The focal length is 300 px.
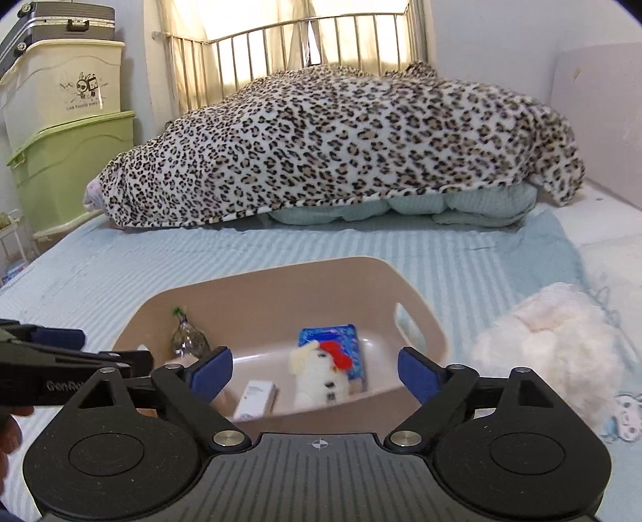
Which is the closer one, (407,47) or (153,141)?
(153,141)

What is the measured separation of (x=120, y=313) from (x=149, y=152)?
23.45 inches

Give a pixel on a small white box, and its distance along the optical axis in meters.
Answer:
(257,400), 0.309 meters

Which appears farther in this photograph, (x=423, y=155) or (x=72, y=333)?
(x=423, y=155)

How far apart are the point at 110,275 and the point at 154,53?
1.424 m

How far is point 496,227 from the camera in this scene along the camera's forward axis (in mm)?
656

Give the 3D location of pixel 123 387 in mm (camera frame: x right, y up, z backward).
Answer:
(-58, -31, -71)

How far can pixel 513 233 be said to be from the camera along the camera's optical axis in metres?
0.610

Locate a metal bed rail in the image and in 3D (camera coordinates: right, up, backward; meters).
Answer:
[305, 40], at (-0.089, 1.540, -1.460)

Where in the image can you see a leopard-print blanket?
(341, 149)

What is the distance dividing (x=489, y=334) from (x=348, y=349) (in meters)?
0.155

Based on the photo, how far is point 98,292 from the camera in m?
0.536

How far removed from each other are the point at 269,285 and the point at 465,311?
28.1 cm

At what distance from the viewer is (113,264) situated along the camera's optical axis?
0.659 meters

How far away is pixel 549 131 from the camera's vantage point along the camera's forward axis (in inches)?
18.31

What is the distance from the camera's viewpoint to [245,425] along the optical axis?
0.555 feet

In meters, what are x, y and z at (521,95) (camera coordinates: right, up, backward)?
(0.463, 0.426, -0.470)

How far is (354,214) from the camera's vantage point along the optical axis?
711mm

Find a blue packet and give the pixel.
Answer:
(339, 337)

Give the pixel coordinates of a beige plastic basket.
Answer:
[281,273]

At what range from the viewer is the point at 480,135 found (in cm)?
51.1

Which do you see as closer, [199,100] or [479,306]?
[479,306]
